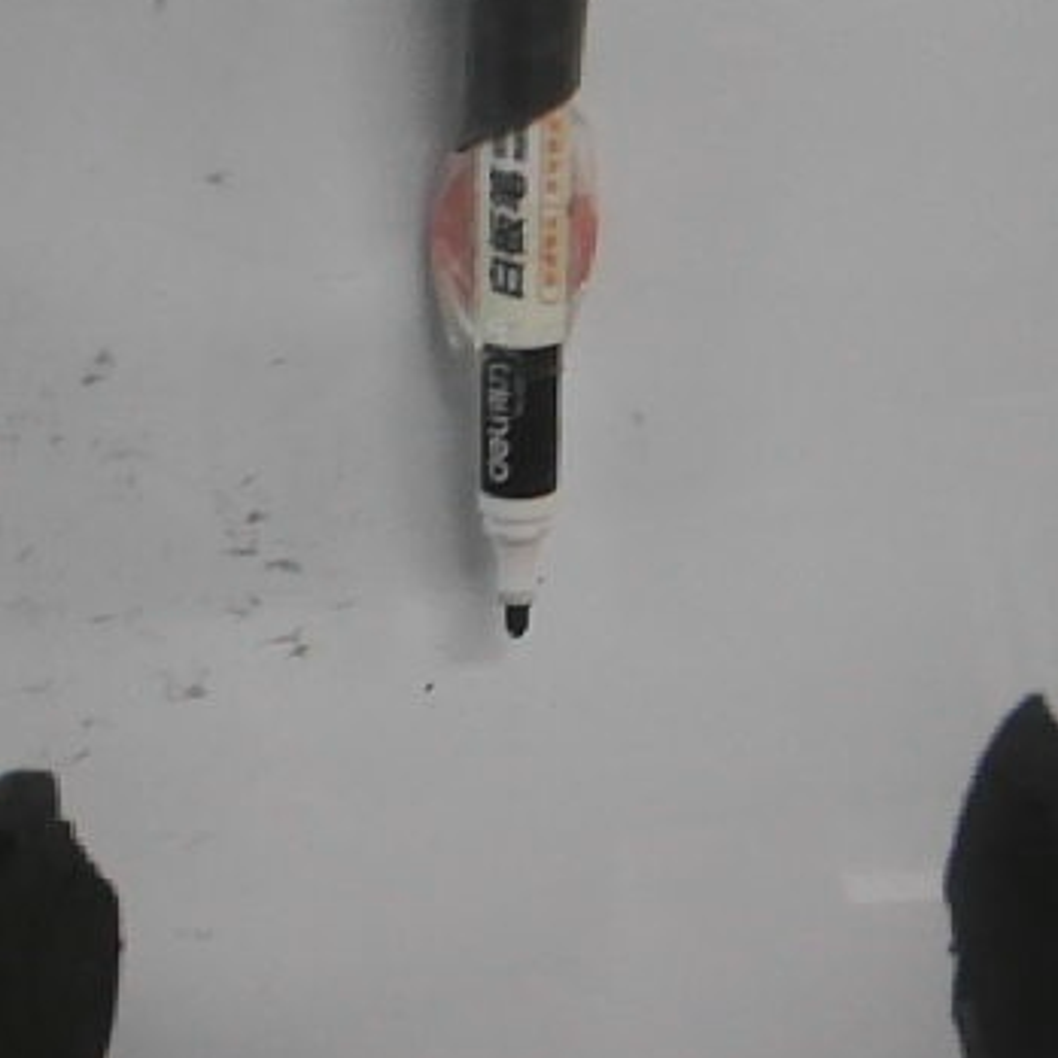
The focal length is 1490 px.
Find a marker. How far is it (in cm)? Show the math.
Location: (515, 217)
Edges: (433, 259), (591, 259)
Apparent size = 591 - 433 = 158 px
Physical size: about 2.8 cm
Depth = focal length * physical size / apparent size = 1490 * 2.8 / 158 = 26.4 cm
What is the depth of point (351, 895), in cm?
32.0
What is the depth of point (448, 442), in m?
0.286
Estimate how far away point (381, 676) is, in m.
0.303
